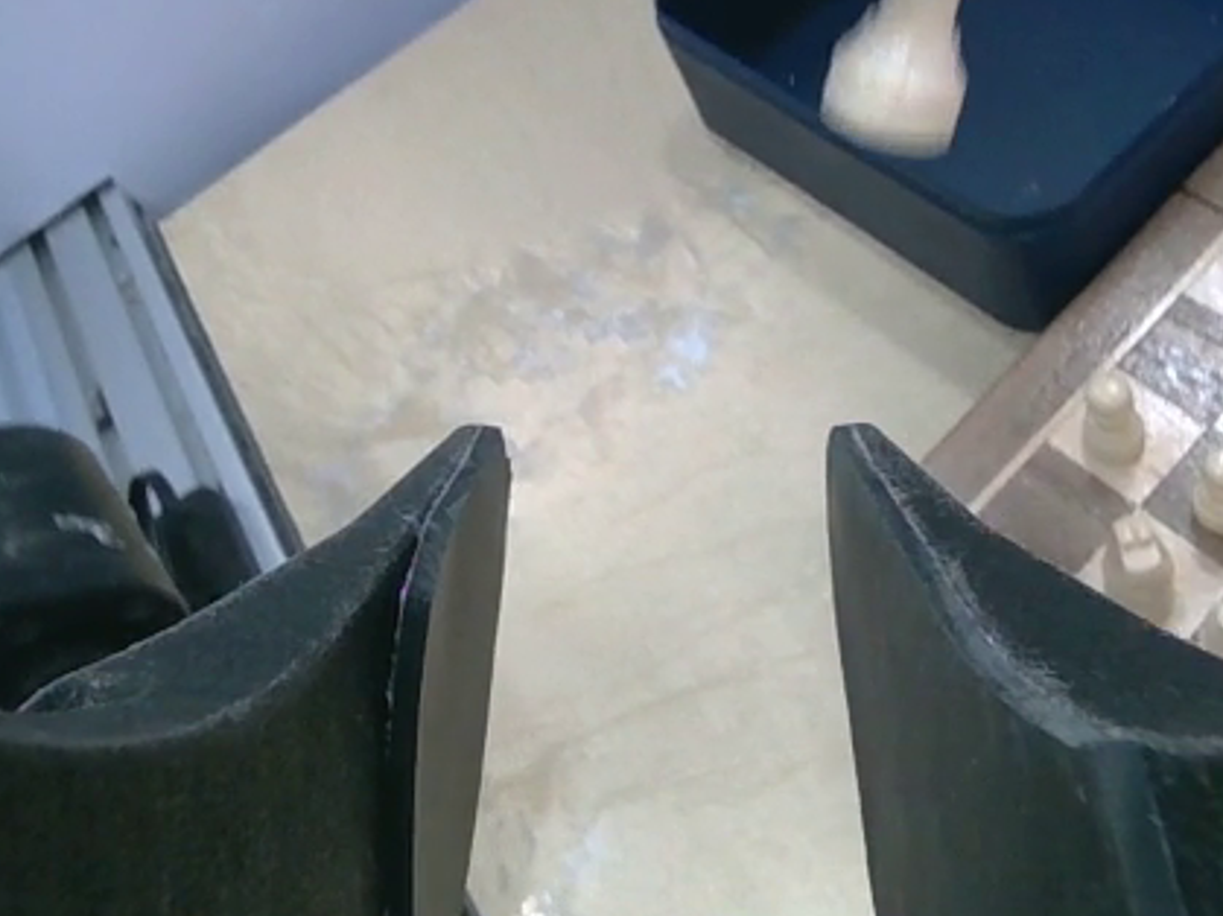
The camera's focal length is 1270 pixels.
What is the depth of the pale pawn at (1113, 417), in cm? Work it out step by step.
Physical span ≈ 2.5 cm
Edges: (1113, 371), (1113, 465)
Apparent span = 465 − 371 = 94 px
Depth = focal length × physical span ÷ apparent span = 1270 × 2.5 ÷ 94 = 33.8 cm
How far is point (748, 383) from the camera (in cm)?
41.8
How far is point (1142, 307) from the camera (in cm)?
35.7
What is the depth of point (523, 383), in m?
0.447
